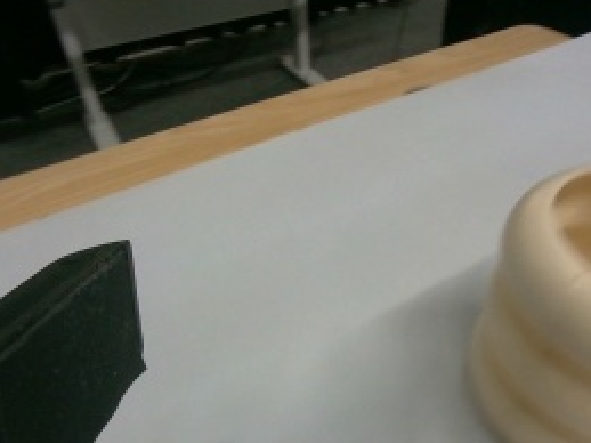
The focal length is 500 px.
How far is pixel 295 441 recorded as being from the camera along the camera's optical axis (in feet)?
0.693

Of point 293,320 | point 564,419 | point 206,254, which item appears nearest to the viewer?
point 564,419

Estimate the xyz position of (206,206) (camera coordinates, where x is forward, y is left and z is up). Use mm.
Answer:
(338, 59, 10)

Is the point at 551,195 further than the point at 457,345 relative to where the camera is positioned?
No

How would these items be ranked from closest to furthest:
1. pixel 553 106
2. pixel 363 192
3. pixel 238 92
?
pixel 363 192 → pixel 553 106 → pixel 238 92

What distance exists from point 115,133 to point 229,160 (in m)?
1.396

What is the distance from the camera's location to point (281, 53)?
2126mm

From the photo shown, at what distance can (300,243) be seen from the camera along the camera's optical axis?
12.04 inches

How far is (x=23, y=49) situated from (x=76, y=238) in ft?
5.185

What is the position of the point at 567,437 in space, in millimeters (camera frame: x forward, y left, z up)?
(166, -97, -77)

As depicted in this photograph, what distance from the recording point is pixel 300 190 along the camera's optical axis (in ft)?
1.140

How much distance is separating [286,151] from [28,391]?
0.331m

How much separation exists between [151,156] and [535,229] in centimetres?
33.7

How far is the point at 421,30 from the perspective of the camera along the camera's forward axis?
228.0 cm

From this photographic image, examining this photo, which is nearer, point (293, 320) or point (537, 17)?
point (293, 320)

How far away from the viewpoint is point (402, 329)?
251mm

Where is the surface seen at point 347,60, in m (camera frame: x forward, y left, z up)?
(2.063, -0.220, 0.663)

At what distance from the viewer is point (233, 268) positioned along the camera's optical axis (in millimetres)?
293

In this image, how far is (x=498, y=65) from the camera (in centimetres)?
48.8

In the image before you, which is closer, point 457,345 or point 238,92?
point 457,345

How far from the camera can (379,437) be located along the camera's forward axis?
8.24 inches

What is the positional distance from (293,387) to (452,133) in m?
0.254

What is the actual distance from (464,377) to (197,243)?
17.4 cm
